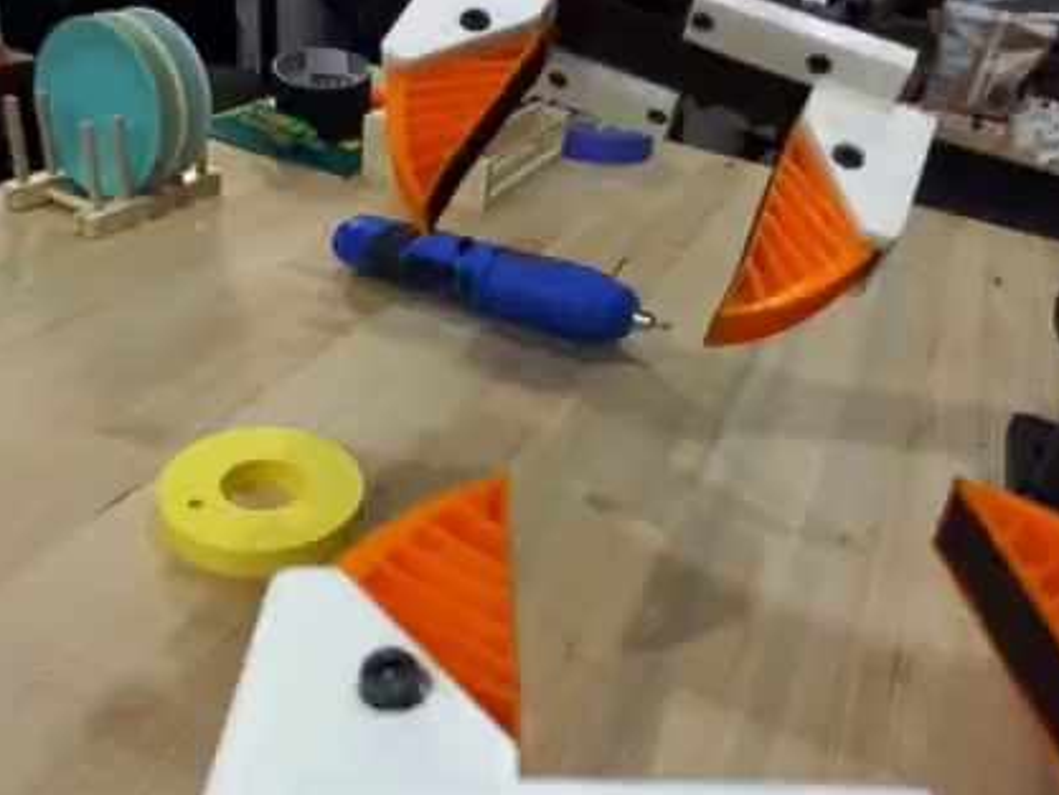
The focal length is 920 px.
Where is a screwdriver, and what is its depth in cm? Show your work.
Pixel: (483, 278)
Edges: (330, 241), (653, 322)
Span in the image = √((653 − 330)² + (322 − 241)²) = 333 px
Physical span ≈ 22.1 cm
Depth = focal length × physical span ÷ span in the image = 920 × 22.1 ÷ 333 = 61.1 cm
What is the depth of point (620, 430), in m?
0.510
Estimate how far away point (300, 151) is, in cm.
78.8
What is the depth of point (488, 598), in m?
0.158
